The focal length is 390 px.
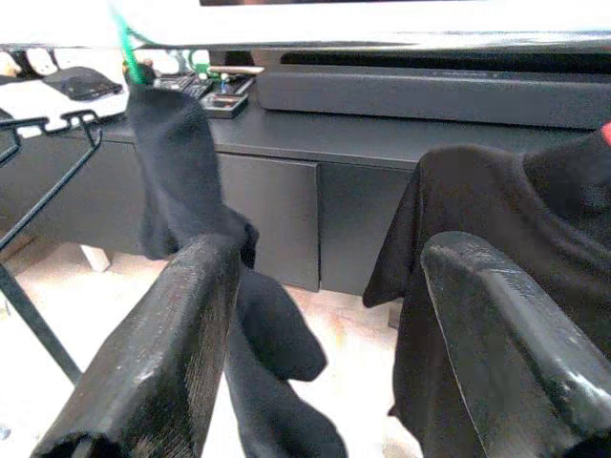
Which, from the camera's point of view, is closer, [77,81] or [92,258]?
[77,81]

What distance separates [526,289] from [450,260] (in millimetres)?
20

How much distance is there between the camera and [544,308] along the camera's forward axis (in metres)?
0.064

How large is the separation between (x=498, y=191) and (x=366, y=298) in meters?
0.269

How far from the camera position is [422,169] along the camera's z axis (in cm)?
38.2

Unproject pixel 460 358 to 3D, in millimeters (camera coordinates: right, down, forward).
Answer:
(32, 28, 83)

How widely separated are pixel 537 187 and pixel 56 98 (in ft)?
3.034

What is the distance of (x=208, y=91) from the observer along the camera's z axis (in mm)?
927

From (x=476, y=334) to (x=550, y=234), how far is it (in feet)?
0.812

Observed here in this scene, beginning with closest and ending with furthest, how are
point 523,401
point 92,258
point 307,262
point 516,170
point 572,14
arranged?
point 523,401
point 572,14
point 516,170
point 307,262
point 92,258

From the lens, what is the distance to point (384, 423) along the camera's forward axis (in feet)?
2.863

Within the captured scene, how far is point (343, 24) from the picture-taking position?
0.156m

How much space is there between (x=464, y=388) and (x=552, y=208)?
0.241 meters

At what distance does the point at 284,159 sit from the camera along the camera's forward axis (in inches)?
27.17

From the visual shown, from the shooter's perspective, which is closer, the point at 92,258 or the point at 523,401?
the point at 523,401

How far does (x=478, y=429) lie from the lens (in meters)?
0.077

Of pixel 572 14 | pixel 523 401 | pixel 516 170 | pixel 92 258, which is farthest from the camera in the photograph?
pixel 92 258

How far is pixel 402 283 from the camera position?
0.473m

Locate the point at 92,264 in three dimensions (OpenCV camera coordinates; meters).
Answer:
(-0.715, 0.122, 1.286)

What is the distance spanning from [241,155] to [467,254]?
666 millimetres

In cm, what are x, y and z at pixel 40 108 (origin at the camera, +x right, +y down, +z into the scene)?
(-55.0, -24.5, 79.8)

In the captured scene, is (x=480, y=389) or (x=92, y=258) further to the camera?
(x=92, y=258)

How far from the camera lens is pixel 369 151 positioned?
2.109 ft
